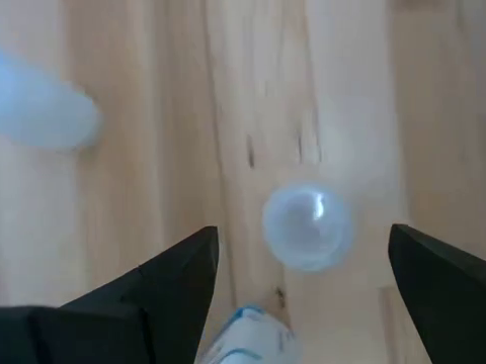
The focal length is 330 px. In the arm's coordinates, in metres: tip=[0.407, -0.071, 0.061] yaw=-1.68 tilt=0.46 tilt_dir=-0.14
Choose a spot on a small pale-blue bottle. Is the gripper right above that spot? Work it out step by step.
Small pale-blue bottle: pixel (308, 226)
Going straight down, the gripper lands at: (289, 230)
Gap right in the image ≈ 0.010 m
Gap up in the image ≈ 0.002 m
Image right, in the arm's axes = (cos(yaw), sin(yaw)) = (cos(-1.68), sin(-1.68)) = (-0.109, -0.994)
Image up, in the arm's axes = (-sin(yaw), cos(yaw)) = (0.994, -0.109)
Move = gap right * image right + gap up * image up = 0.010 * (-0.109, -0.994) + 0.002 * (0.994, -0.109) = (0.001, -0.010) m
New position = tip + move = (0.407, -0.071) + (0.001, -0.010) = (0.408, -0.081) m
Distance to move = sqrt(0.001^2 + (-0.010)^2) = 0.010 m
Lined up (within 0.02 m)? 0.010 < 0.02, so yes
